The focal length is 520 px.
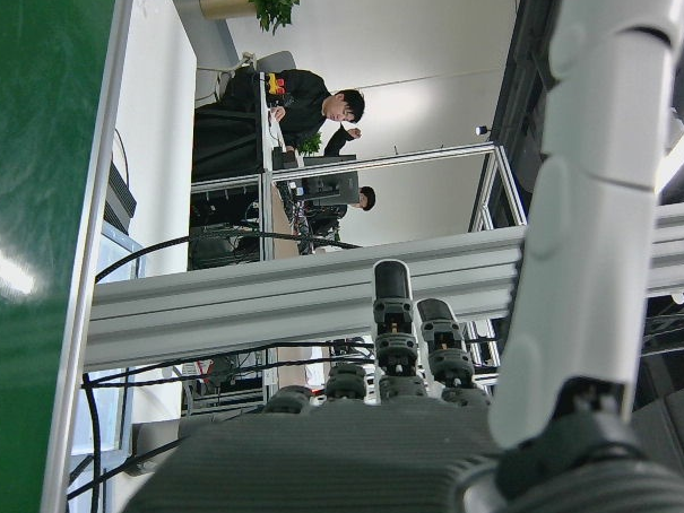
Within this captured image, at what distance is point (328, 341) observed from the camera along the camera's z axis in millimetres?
385

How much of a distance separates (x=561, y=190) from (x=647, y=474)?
3.6cm

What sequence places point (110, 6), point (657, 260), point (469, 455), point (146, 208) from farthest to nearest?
1. point (146, 208)
2. point (657, 260)
3. point (110, 6)
4. point (469, 455)

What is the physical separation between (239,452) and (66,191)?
0.688 ft

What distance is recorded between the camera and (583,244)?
66 mm

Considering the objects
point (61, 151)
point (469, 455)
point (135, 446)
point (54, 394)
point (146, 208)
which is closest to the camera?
point (469, 455)

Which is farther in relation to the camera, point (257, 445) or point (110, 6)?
point (110, 6)

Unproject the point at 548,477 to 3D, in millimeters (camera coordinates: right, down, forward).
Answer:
(26, 27, 64)

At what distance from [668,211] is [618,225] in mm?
382

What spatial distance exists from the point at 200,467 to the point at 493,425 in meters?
0.044

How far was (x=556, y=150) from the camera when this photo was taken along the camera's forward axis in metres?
0.071

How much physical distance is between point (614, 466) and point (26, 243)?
0.220 meters

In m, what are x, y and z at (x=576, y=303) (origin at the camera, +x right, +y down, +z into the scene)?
(0.029, 0.006, 0.065)

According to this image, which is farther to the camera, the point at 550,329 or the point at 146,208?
the point at 146,208

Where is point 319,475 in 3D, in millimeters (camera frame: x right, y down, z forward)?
(-3, 32, 77)

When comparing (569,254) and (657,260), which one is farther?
(657,260)

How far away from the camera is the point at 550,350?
0.067 m

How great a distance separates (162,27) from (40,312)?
4.143ft

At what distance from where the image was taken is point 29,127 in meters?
0.225

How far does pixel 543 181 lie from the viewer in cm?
7.2

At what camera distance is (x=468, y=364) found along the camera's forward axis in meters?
0.206

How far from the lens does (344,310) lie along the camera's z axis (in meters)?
0.375

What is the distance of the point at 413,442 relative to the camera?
8.4 centimetres
